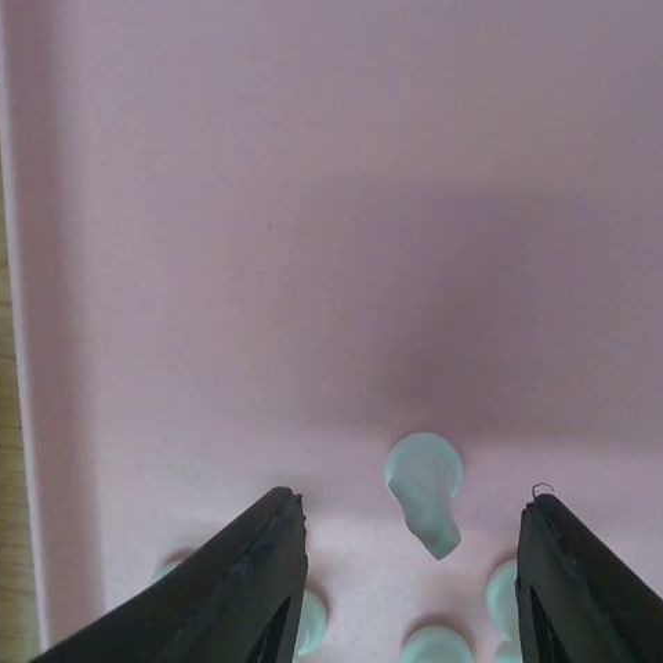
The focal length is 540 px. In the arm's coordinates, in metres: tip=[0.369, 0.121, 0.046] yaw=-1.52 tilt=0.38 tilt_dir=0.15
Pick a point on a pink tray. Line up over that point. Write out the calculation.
Pink tray: pixel (543, 234)
Spot straight below the gripper: (418, 506)
Offset right in the picture ≈ 0.027 m
Offset up in the picture ≈ 0.054 m
Picture right, in the arm's axes = (cos(yaw), sin(yaw)) = (cos(-1.52), sin(-1.52)) = (0.051, -0.999)
Picture up, in the arm's axes = (-sin(yaw), cos(yaw)) = (0.999, 0.051)
Move = offset right * picture right + offset up * picture up = 0.027 * (0.051, -0.999) + 0.054 * (0.999, 0.051) = (0.055, -0.024) m
Goal = tip + move = (0.369, 0.121) + (0.055, -0.024) = (0.424, 0.097) m
Distance to move = sqrt(0.055^2 + (-0.024)^2) = 0.060 m
Lined up before the move (within 0.02 m)? 0.060 >= 0.02, so no
